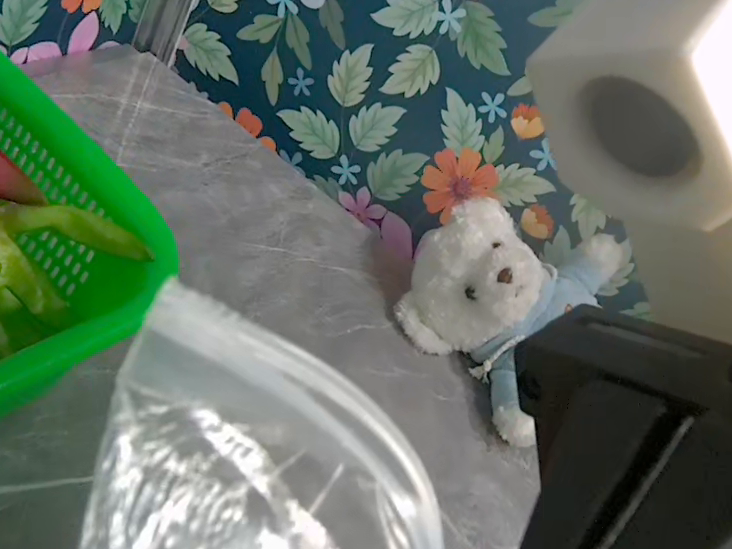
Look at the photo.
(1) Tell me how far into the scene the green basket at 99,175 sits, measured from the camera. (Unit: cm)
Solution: about 41.1 cm
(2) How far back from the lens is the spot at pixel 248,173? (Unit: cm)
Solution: about 66.7 cm
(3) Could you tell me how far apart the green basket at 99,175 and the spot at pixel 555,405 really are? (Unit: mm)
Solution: about 343 mm
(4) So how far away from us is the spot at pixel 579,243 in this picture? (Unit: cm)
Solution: about 66.2 cm
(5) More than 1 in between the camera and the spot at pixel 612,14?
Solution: yes
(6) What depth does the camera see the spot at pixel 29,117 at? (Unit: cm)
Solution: about 41.9 cm
